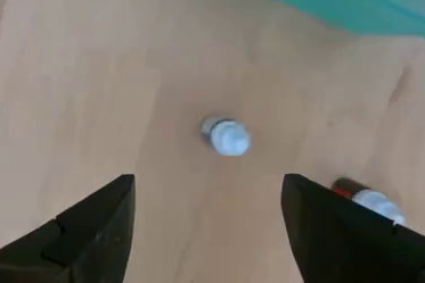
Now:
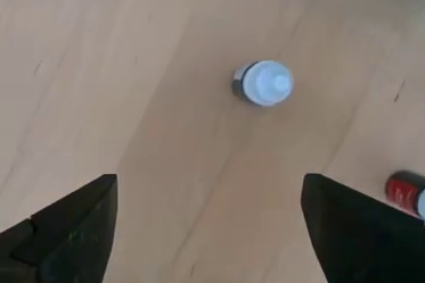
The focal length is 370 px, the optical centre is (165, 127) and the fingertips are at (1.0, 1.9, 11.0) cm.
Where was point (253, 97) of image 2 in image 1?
[220, 152]
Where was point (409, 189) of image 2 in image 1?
[346, 194]
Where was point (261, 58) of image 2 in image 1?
[221, 115]
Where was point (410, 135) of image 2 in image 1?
[344, 149]
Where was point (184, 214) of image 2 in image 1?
[178, 241]
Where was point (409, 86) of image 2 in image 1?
[336, 114]
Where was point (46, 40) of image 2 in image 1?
[44, 120]
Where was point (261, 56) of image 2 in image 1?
[221, 110]
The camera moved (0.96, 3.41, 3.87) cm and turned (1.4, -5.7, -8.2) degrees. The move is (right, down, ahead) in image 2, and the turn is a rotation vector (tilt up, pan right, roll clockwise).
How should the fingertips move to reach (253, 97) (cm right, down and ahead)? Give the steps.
Match in image 1: (220, 152)
Lens distortion: small
Without the rotation = (220, 152) rotated by (-1.4, 5.7, 8.2) degrees = (253, 172)
Shift in y = 172 − 97 = 75 px
Pixels from centre = 172 − 127 = 45 px
Depth = (focal length × move down − pixels from centre × move ahead) / shift = (370 × 3.41 − 45 × 3.87) / 75 = (1261.7 − 174.15) / 75 = 1087.55 / 75 = 14.5 cm
Right of the camera = (x − centre x) × depth / focal length = (253 − 165) × 14.5 / 370 = 3.4 cm
Down from the camera = (y − centre y) × depth / focal length = (97 − 127) × 14.5 / 370 = -1.2 cm
Offset = (right, down, depth) − fingertips = (3.4, -1.2, 14.5) − (1.0, 1.9, 11.0) = (2.4, -3.1, 3.5) cm
Would the fingertips close on that exact spot? no
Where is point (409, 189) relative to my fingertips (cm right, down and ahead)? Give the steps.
Match in image 1: (346, 194)
Lens distortion: small
Without the rotation = (346, 194) rotated by (-1.4, 5.7, 8.2) degrees = (382, 237)
Shift in y = 237 − 189 = 48 px
Pixels from centre = 237 − 127 = 110 px
Depth = (focal length × move down − pixels from centre × move ahead) / shift = (370 × 3.41 − 110 × 3.87) / 48 = (1261.7 − 425.7) / 48 = 836 / 48 = 17.4 cm
Right of the camera = (x − centre x) × depth / focal length = (409 − 165) × 17.4 / 370 = 11.5 cm
Down from the camera = (y − centre y) × depth / focal length = (189 − 127) × 17.4 / 370 = 2.9 cm
Offset = (right, down, depth) − fingertips = (11.5, 2.9, 17.4) − (1.0, 1.9, 11.0) = (10.5, 1.0, 6.4) cm
Would the fingertips close on that exact spot? no
